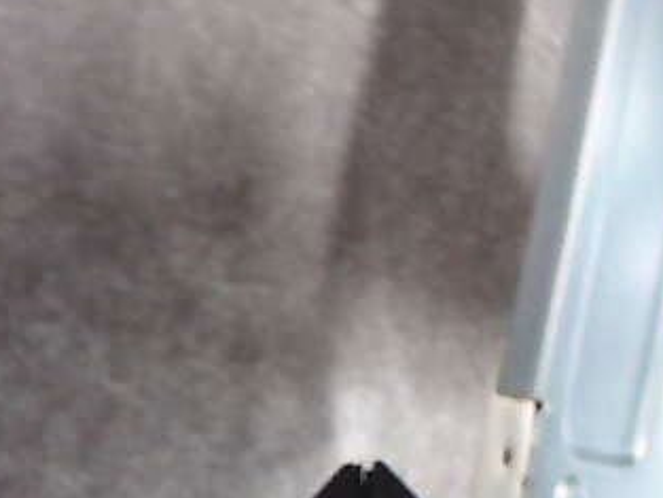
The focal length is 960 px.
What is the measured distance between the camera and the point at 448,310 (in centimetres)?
16.7

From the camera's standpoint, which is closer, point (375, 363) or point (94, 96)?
point (94, 96)

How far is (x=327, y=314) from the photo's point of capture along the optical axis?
0.149m

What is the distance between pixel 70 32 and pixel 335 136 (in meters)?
0.044

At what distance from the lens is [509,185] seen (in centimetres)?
17.6

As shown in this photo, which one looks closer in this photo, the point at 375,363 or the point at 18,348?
the point at 18,348

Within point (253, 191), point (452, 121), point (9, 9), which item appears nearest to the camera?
point (9, 9)

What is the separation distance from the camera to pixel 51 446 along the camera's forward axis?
120 millimetres

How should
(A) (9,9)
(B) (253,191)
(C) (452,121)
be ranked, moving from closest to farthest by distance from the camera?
(A) (9,9) < (B) (253,191) < (C) (452,121)

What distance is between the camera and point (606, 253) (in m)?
0.131

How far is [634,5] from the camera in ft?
0.459

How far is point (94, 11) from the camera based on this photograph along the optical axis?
121mm

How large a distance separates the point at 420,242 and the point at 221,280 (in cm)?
4.0

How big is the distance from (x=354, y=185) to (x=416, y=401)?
1.55 inches

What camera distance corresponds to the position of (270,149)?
14.0 cm

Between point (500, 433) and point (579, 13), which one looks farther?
point (579, 13)

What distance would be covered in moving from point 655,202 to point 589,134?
16 mm

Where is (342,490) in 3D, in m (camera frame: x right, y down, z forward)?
(0.001, 0.030, 0.118)

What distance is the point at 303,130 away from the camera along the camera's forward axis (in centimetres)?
14.4

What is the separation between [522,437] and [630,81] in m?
0.054

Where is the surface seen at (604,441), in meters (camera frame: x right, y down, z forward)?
(0.037, 0.026, 0.127)

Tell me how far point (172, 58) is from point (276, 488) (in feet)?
0.210

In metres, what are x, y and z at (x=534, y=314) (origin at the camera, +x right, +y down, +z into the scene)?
(0.027, 0.009, 0.128)
